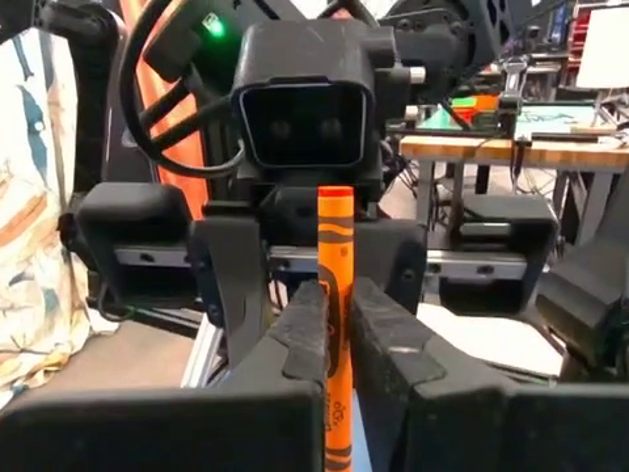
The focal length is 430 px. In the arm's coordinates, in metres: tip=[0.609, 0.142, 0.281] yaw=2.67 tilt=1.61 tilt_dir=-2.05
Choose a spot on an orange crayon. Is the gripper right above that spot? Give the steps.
Orange crayon: at (336, 198)
Spot straight below the gripper: (336, 307)
Error right in the image ≈ 0.001 m
Error up in the image ≈ 0.003 m
Image right, in the arm's axes = (cos(yaw), sin(yaw)) = (cos(2.67), sin(2.67)) = (-0.891, 0.454)
Image up, in the arm's axes = (-sin(yaw), cos(yaw)) = (-0.454, -0.891)
Move = error right × image right + error up × image up = 0.001 × (-0.891, 0.454) + 0.003 × (-0.454, -0.891) = (-0.002, -0.002) m
Goal = tip + move = (0.609, 0.142) + (-0.002, -0.002) = (0.607, 0.140) m
Distance to move = √((-0.002)² + (-0.002)²) = 0.003 m
Lined up (within 0.02 m)? 0.003 < 0.02, so yes
